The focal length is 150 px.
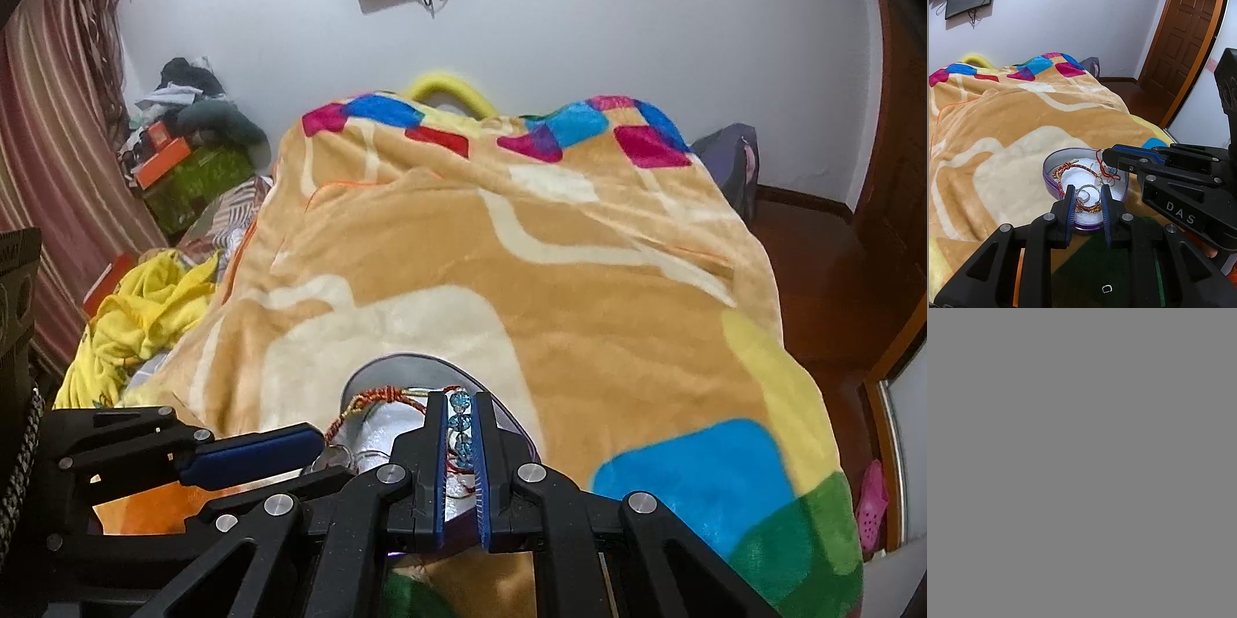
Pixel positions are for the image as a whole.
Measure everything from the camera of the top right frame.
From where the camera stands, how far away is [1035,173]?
0.183 m

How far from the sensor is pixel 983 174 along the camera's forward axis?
163mm

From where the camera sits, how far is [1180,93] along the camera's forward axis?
86.2cm

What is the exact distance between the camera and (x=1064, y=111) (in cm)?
25.4

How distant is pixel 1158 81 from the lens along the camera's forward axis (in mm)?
1572

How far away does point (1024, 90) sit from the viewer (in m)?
0.268

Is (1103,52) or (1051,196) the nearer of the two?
(1051,196)

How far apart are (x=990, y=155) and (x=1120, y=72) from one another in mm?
2037

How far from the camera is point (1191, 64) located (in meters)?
1.041

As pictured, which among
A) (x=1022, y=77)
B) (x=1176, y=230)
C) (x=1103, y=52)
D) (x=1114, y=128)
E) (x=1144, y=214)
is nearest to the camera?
(x=1176, y=230)

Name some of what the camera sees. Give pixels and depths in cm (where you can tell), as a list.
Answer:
- heart-shaped purple tin (1051, 182): 14.8 cm
- wooden door (1183, 42)
- orange patterned fleece blanket (994, 132): 19.5 cm
- red-gold braided cord (1070, 167)

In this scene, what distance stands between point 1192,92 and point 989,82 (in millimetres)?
1235

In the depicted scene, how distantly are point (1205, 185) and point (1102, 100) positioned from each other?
1.508ft

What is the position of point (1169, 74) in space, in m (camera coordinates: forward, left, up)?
(1.372, -1.062, 0.987)

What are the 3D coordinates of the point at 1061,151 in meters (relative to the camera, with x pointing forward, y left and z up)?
(0.176, 0.026, 0.003)

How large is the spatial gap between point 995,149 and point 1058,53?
620mm

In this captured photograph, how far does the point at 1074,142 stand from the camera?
224mm

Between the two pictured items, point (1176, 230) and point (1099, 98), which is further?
point (1099, 98)
